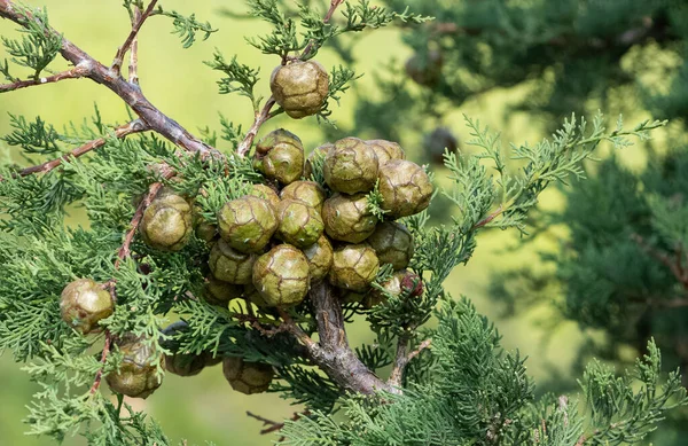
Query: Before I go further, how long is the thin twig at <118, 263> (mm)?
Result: approx. 110 millimetres
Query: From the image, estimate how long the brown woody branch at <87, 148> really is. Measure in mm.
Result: approx. 67 millimetres
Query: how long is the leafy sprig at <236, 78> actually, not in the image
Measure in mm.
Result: approx. 32 millimetres
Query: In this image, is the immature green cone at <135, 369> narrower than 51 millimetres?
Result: yes
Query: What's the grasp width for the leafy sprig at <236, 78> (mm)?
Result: approx. 19 millimetres
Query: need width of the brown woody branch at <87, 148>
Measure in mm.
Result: approx. 4 millimetres
